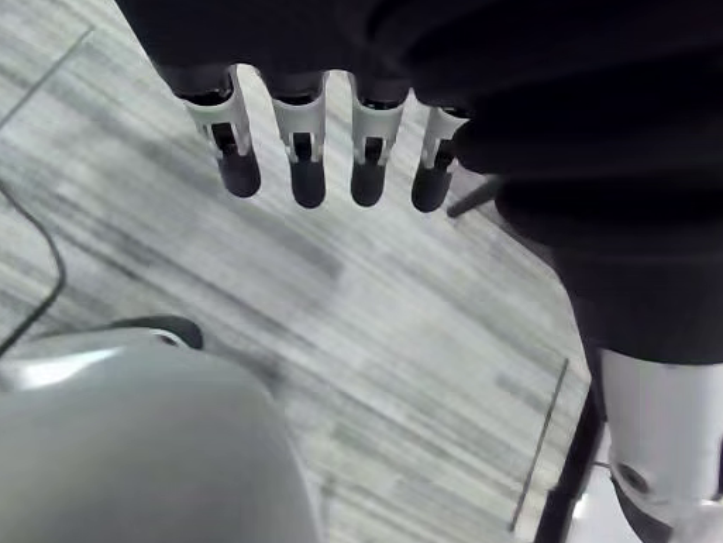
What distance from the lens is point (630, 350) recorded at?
0.070 metres

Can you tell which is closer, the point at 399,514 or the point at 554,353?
the point at 399,514

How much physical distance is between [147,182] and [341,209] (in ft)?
0.966

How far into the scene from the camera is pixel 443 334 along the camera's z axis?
0.740m

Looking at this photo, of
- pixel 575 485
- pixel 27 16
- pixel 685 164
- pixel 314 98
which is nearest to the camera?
pixel 685 164

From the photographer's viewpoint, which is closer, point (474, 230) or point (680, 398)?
point (680, 398)

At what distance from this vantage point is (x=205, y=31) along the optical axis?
73 millimetres

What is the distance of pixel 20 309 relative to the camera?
1.633 feet

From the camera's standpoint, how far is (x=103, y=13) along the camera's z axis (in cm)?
58.8

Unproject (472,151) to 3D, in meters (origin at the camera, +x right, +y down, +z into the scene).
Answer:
(0.017, -0.018, 0.067)

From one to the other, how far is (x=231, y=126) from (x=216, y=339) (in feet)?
1.658

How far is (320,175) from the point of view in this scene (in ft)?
0.619

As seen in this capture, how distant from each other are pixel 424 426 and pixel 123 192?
582 mm

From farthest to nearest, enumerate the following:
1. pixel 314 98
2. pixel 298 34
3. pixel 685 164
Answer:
pixel 314 98 > pixel 298 34 > pixel 685 164

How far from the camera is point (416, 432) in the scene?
0.692 metres

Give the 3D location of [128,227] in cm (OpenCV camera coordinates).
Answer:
(-31.6, -5.9, 56.5)

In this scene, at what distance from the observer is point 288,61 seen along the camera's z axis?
0.251ft

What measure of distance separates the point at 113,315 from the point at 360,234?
1.272 feet

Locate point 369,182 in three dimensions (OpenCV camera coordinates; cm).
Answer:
(0.4, -3.7, 18.0)

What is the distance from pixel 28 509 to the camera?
141 mm

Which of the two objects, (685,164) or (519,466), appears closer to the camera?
(685,164)

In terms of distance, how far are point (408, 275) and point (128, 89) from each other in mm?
506

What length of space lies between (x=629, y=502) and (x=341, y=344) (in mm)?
575
